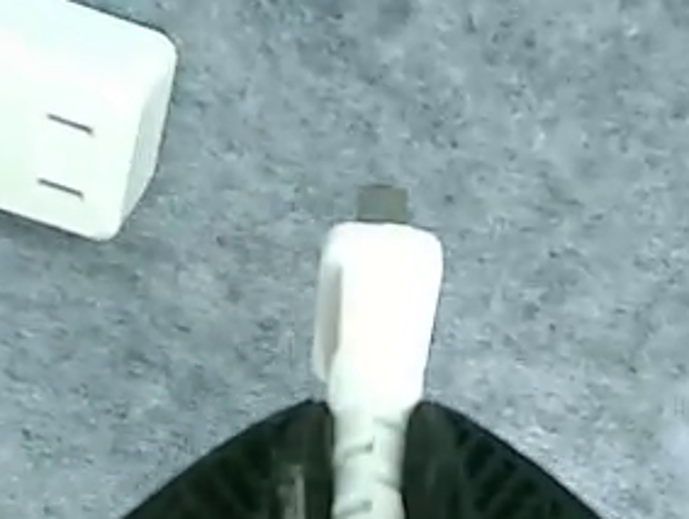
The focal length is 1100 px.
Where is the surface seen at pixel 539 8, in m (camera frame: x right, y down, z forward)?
(0.030, -0.039, 0.169)

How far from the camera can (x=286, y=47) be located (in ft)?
0.59

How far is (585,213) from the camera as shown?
0.19 m

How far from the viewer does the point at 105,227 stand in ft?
0.59

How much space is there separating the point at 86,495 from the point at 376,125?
0.12 m

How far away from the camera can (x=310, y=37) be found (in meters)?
0.18

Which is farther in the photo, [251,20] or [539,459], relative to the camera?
[539,459]

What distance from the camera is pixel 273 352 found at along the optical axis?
0.22m

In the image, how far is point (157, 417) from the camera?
0.764ft

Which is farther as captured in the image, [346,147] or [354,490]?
[346,147]

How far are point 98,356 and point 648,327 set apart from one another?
0.11 meters

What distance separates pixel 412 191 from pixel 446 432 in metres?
0.07

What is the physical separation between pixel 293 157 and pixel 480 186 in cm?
3.3

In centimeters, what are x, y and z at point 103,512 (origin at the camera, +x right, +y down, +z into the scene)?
(-5.2, 5.5, 25.2)

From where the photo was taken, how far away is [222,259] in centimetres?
20.7

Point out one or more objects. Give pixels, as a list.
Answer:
- plug (373, 296)

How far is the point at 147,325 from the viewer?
0.22m
